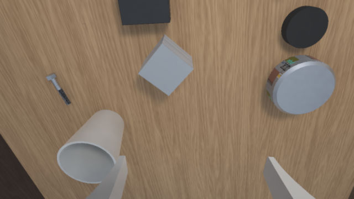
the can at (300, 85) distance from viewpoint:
28 centimeters
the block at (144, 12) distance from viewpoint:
25 centimeters
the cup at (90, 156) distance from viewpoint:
33 centimeters
